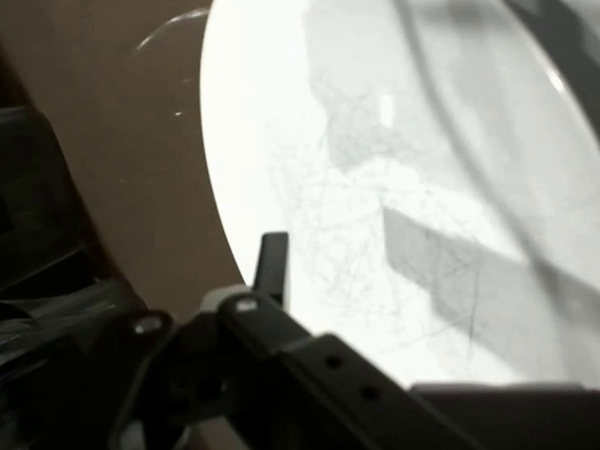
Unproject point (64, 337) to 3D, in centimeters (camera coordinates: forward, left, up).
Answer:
(50.1, 19.7, -9.4)

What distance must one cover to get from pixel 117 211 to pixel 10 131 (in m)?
0.13

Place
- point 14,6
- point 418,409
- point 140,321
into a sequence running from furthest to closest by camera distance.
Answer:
1. point 14,6
2. point 140,321
3. point 418,409

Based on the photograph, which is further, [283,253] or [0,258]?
[0,258]

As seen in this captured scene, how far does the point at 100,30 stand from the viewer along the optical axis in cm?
38.1

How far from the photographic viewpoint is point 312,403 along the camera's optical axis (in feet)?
0.29

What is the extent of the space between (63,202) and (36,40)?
153 millimetres

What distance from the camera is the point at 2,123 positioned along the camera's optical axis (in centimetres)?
51.8

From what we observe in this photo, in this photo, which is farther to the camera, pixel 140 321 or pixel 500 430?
pixel 140 321

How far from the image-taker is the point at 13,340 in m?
0.48

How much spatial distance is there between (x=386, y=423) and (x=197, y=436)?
50.8 centimetres

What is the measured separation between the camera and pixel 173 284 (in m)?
0.46

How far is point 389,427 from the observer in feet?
0.25

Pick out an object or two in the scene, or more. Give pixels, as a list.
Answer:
- white top plate (399, 180)

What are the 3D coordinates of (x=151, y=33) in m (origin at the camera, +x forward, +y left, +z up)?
(0.329, 0.083, 0.108)

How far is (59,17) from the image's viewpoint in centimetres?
42.2

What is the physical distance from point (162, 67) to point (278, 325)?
0.26 m

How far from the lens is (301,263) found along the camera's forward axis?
23.5 centimetres
